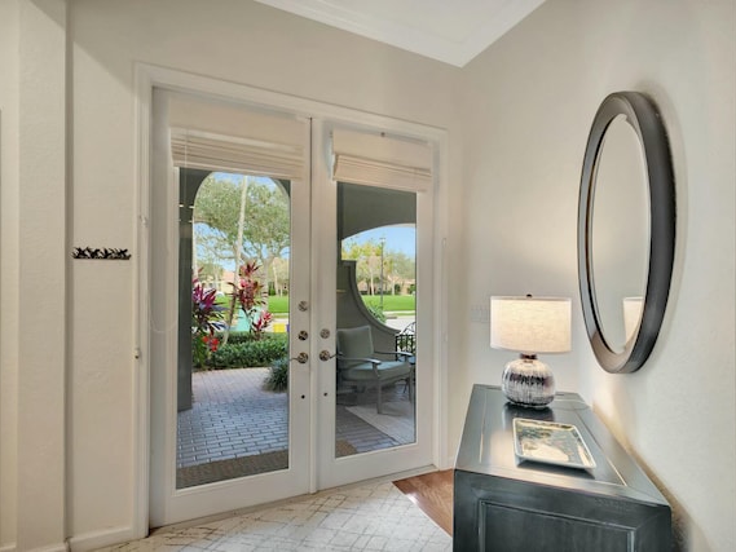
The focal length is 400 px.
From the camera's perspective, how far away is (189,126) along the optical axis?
208cm

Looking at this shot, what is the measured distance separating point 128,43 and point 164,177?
0.66 meters

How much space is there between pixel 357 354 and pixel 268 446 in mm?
773

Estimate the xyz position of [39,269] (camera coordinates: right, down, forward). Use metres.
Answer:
(-1.49, -0.03, 1.75)

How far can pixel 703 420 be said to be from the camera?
976mm

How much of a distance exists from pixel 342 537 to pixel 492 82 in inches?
111

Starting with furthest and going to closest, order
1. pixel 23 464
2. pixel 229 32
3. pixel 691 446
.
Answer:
pixel 229 32 > pixel 23 464 > pixel 691 446

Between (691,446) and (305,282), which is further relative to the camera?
(305,282)

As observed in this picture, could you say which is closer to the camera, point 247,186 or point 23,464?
point 23,464

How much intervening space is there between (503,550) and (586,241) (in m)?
1.28

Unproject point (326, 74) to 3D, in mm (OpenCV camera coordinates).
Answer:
(-259, -1246, 2435)

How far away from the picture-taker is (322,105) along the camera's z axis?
7.95 ft

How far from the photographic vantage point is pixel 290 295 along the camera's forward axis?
241 cm

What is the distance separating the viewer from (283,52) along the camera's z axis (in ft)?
7.58

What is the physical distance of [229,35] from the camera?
7.12 feet

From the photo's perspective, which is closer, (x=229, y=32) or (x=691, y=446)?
(x=691, y=446)

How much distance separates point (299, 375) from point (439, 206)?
1498 mm

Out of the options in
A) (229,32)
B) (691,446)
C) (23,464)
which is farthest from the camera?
(229,32)

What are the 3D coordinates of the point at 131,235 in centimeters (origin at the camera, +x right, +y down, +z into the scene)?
(-119, -20, 194)

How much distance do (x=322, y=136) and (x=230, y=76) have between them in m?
0.61

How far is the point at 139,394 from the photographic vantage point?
195cm

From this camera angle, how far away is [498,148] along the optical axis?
8.39 feet

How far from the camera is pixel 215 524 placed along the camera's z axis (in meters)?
2.08
